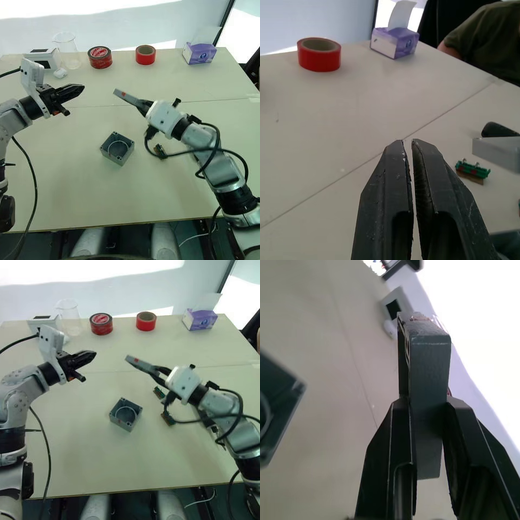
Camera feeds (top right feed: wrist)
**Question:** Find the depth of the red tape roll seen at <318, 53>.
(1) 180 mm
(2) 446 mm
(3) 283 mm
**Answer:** (2)

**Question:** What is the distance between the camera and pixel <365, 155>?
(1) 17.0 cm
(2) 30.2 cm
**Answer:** (2)

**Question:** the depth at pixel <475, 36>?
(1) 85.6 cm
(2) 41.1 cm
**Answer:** (1)

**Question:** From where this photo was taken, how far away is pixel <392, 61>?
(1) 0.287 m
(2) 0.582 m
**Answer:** (2)

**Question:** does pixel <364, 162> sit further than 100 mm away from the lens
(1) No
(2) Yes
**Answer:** (2)

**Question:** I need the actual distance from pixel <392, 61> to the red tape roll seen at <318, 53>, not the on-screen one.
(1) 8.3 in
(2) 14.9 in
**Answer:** (1)

